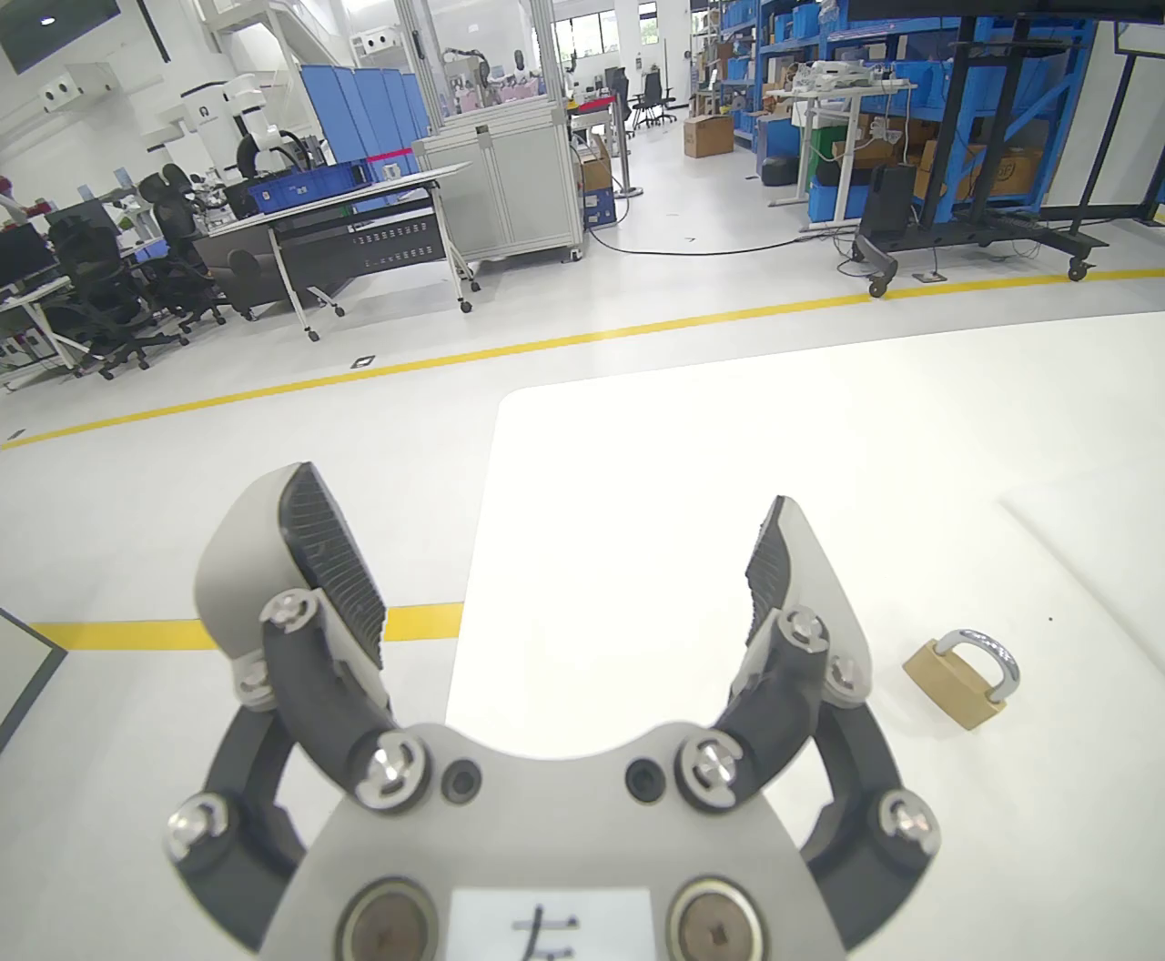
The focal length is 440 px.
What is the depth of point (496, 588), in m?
0.343
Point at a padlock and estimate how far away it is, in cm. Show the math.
Position in the image: (961, 681)
Edge pixels: (934, 640), (1002, 708)
Span in the image = √((1002 - 934)² + (708 - 640)²) = 96 px
Actual span ≈ 4.5 cm
Depth = focal length · actual span / span in the image = 440 · 4.5 / 96 = 20.6 cm
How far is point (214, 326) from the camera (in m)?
3.574
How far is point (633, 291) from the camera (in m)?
2.479
